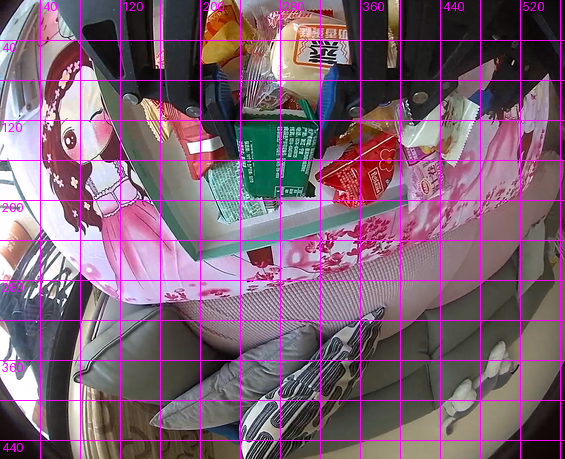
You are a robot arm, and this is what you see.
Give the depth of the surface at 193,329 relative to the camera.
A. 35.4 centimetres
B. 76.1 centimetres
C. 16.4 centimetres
A.
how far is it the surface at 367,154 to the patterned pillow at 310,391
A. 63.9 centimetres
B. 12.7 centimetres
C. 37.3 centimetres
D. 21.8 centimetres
C.
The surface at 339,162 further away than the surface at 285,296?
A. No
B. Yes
A.
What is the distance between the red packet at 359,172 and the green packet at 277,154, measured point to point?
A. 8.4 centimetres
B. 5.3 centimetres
A.
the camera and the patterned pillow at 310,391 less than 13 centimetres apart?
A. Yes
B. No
B.
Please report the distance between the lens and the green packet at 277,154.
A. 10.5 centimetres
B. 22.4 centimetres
A.
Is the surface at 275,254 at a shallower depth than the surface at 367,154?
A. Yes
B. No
B.
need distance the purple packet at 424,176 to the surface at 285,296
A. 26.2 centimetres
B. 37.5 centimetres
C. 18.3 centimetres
A.
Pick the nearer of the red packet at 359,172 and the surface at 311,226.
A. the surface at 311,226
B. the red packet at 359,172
B.
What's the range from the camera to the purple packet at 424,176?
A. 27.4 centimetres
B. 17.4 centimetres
B.
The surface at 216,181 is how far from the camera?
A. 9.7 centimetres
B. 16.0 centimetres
B.
